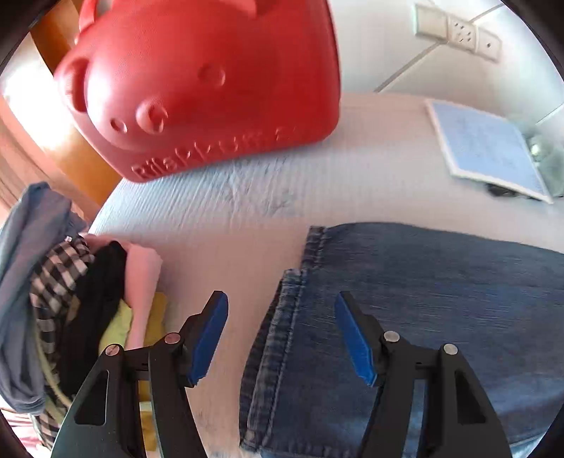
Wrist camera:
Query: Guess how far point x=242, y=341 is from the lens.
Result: It's 0.117 meters away.
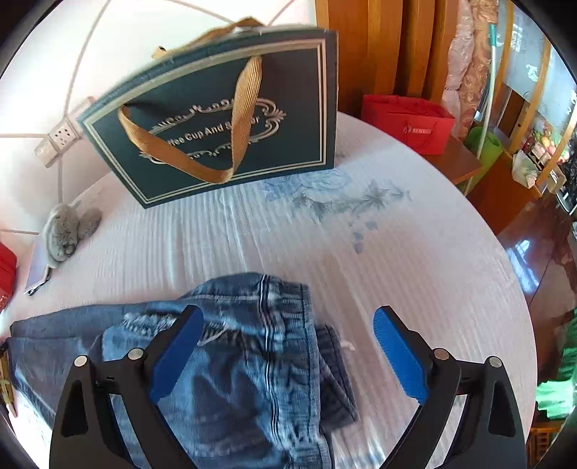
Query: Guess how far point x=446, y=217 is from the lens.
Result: It's 0.242 meters away.
